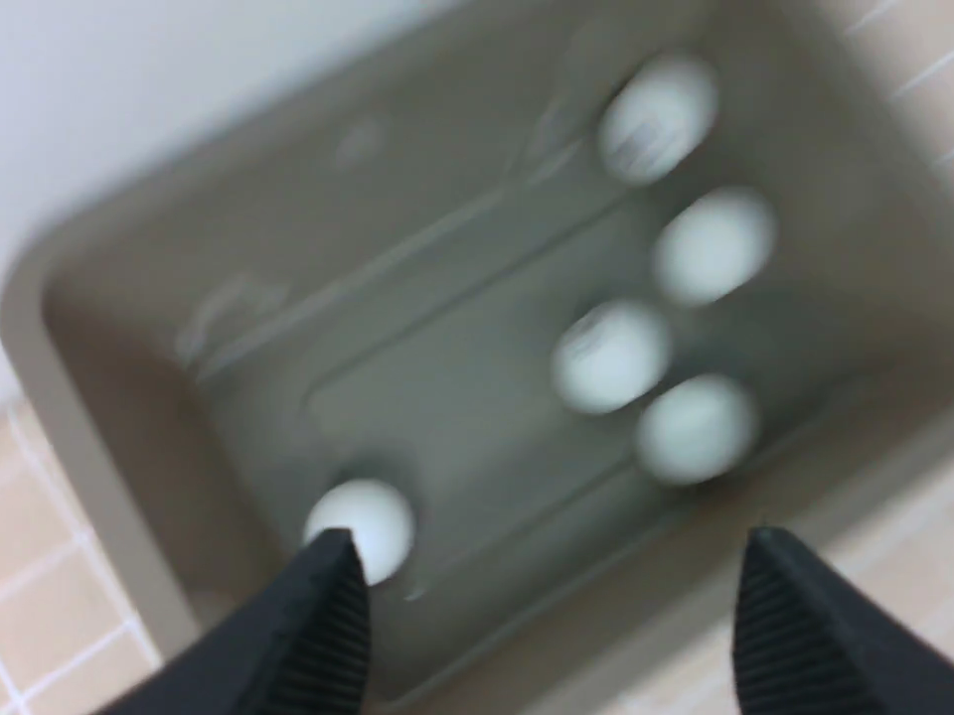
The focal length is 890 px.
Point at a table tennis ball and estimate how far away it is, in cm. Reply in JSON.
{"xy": [661, 112], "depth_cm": 38.6}
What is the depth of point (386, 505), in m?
0.355
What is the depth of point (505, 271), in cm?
40.5
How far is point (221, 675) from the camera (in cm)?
7.9
